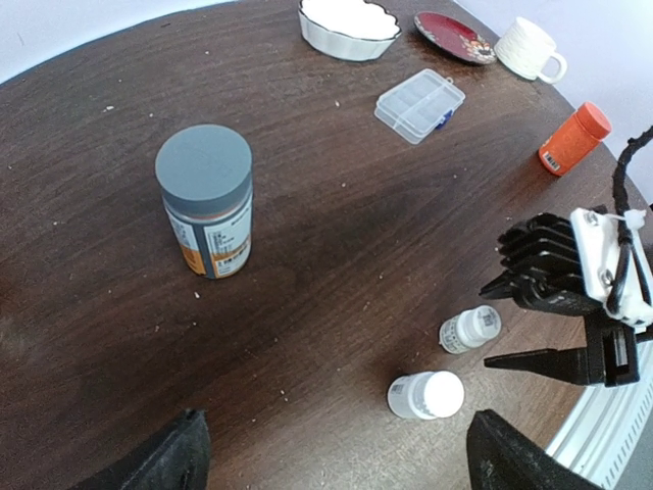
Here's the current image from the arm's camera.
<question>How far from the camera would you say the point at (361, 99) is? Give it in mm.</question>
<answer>Roughly 369 mm.</answer>
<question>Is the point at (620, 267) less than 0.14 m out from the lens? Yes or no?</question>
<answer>yes</answer>
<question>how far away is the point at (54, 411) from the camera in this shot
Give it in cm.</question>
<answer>Estimated at 17.5 cm.</answer>
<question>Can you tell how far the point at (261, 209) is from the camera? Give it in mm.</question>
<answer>281 mm.</answer>
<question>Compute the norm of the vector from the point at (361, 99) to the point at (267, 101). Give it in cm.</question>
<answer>The distance is about 10.9 cm.</answer>
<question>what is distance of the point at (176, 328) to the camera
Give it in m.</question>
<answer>0.226 m, roughly.</answer>
